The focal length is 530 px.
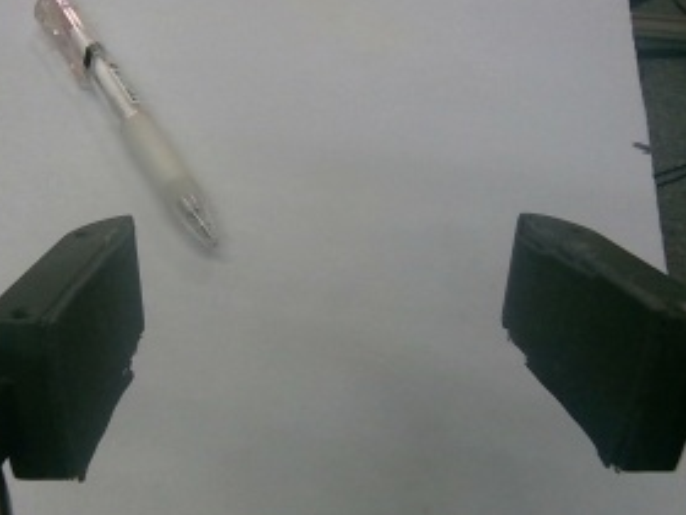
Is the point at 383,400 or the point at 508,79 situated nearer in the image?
the point at 383,400

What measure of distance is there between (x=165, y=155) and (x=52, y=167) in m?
0.04

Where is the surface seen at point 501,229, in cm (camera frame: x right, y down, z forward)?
(4.6, -0.8, 16.3)

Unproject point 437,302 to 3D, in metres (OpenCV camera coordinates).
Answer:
(0.025, 0.012, 0.150)

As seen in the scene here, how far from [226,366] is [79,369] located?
6.7cm

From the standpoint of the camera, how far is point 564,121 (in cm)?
18.5

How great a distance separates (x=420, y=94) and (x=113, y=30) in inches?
4.83

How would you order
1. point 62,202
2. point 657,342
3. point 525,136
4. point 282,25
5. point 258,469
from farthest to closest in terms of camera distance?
1. point 282,25
2. point 525,136
3. point 62,202
4. point 258,469
5. point 657,342

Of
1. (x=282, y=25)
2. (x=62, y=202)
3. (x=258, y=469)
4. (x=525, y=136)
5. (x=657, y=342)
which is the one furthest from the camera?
(x=282, y=25)

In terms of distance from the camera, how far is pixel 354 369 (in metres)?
0.14

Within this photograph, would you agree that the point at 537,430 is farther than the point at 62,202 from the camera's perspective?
No

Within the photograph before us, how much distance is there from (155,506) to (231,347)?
0.04 meters

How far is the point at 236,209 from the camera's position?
0.16 meters

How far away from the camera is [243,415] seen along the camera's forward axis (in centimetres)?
13.2

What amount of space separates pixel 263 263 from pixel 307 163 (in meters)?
0.04

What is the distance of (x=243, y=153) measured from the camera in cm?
17.3

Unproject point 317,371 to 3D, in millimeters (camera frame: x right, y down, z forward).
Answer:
(-7, 30, 139)

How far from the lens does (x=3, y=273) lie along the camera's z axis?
0.483 feet

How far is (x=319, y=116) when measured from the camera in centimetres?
18.2

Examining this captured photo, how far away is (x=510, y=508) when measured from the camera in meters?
0.13

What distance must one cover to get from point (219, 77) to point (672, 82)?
1263 mm

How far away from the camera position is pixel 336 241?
0.518ft

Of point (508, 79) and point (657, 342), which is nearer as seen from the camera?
point (657, 342)
